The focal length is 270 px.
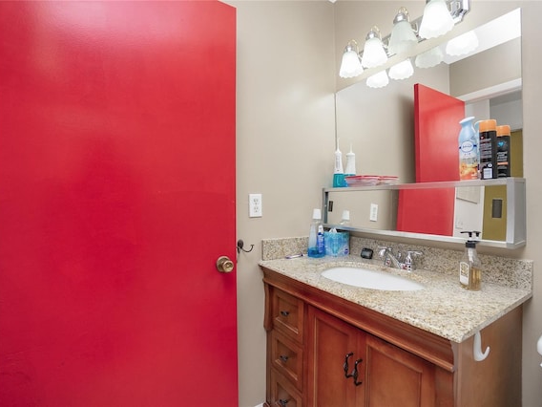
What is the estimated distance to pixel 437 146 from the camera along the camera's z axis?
1248mm

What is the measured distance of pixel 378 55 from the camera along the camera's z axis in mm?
1399

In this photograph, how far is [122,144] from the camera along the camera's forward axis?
103 cm

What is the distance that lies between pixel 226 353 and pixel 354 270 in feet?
2.41

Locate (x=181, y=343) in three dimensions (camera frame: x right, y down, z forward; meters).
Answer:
(-0.37, 0.58, 1.15)

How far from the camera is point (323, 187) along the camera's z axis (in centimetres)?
170

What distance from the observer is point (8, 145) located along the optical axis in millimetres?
869

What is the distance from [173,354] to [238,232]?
60cm

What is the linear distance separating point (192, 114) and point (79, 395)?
112 centimetres

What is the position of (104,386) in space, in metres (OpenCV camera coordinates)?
(-0.61, 0.67, 1.01)

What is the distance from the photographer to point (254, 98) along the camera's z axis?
4.78ft

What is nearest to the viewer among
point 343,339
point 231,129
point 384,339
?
point 384,339

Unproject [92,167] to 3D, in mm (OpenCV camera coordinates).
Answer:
(-631, -127, 980)

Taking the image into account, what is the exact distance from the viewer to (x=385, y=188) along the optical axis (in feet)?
4.58

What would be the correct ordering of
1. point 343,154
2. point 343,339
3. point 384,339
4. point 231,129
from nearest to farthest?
1. point 384,339
2. point 343,339
3. point 231,129
4. point 343,154

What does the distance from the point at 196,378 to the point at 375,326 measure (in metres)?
0.81

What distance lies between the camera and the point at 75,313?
97 centimetres

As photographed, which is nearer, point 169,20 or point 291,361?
point 169,20

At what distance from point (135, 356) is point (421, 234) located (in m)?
1.31

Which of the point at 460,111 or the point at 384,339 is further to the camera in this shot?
the point at 460,111

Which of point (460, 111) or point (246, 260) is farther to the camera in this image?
point (246, 260)

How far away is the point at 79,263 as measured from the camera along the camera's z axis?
3.18ft

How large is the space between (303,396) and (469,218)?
1.04 meters
